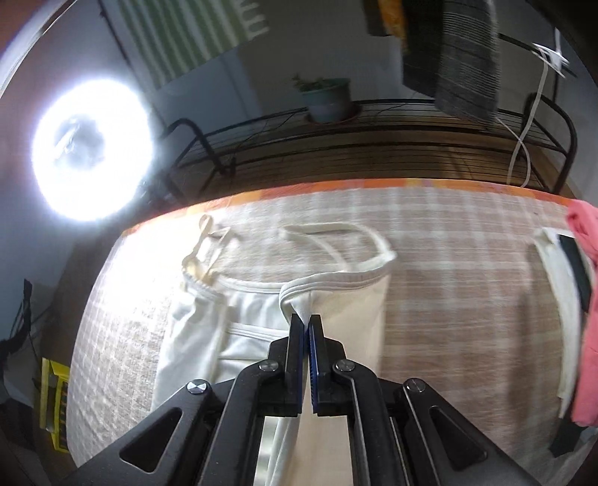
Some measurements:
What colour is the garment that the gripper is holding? The garment in the gripper is white or cream.
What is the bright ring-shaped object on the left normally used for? Giving light
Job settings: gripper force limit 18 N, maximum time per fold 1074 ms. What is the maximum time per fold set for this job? 1074 ms
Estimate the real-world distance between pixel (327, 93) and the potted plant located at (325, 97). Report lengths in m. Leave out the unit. 0.014
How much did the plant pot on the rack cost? The photo can't tell us what the pot cost.
